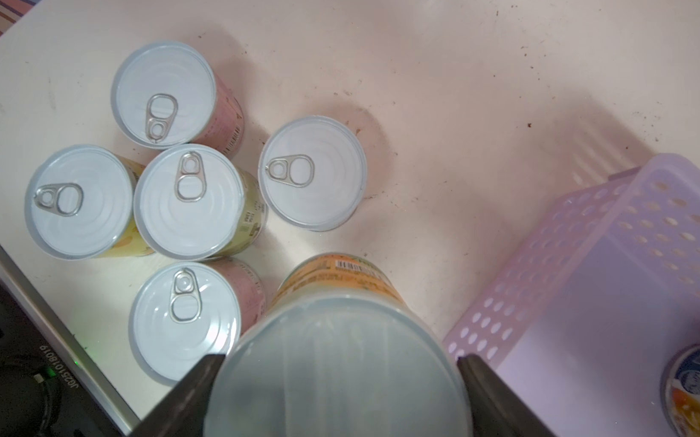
> Estimate the true distance between the surface at (474, 221) and the surface at (8, 201). Report lengths in cm. Reply in plain English.
The distance of the surface at (474, 221) from the surface at (8, 201) is about 41.6 cm.
> How much is the distance from the surface at (403, 50) to the surface at (108, 370), in cm? Reply in plain English.
The segment joining the surface at (403, 50) and the surface at (108, 370) has a length of 37.1 cm.
> What is the depth value of the surface at (104, 202), in cm? Reply in plain English.
From the lens, the surface at (104, 202) is about 19.1 cm away.
> Give me the direct distance from the surface at (94, 143) to the surface at (416, 322). Report lengths in cm. Reply in plain English.
distance from the surface at (94, 143) to the surface at (416, 322) is roughly 31.7 cm
> How much distance separates the camera from the surface at (8, 201), in cm? Reply in plain English.
The camera sees the surface at (8, 201) at a depth of 25.2 cm.
> is the surface at (416, 322) behind the surface at (403, 50) depth-wise
Reply YES or NO.
NO.
> From this vantage point, how far off is the surface at (108, 370), in cm? Reply in plain English.
Measured from the camera, the surface at (108, 370) is 24.4 cm away.
> the depth at the surface at (474, 221), in cm? Reply in plain English.
The surface at (474, 221) appears at a camera distance of 25.7 cm.
